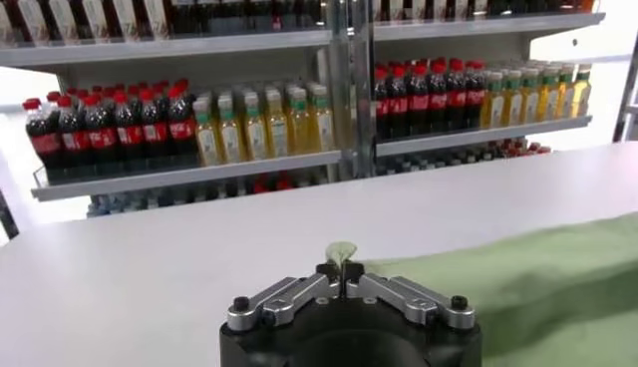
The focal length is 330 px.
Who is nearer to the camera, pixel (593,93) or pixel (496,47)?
pixel (496,47)
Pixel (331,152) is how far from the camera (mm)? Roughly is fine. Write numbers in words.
one thousand sixty-four millimetres
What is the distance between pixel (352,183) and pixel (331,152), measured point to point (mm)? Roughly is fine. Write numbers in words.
four hundred eighty-four millimetres
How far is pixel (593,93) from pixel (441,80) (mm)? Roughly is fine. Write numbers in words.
one thousand five hundred one millimetres
